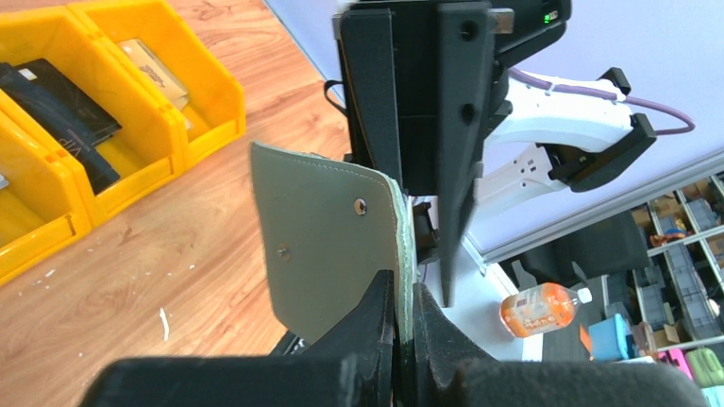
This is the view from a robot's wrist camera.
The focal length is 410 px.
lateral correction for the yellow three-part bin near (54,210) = left
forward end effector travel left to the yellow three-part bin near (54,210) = 15 cm
